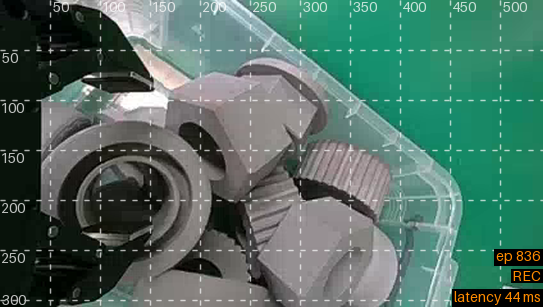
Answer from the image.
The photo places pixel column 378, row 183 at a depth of 11.0 inches.
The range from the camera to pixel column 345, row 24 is 17.8 inches.
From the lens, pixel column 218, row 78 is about 8.2 inches away.
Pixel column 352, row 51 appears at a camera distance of 17.6 inches.
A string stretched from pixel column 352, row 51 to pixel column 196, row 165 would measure 14.4 inches.
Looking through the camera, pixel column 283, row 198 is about 9.5 inches away.
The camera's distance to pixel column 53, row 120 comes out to 8.1 inches.
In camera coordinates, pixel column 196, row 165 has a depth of 7.3 inches.
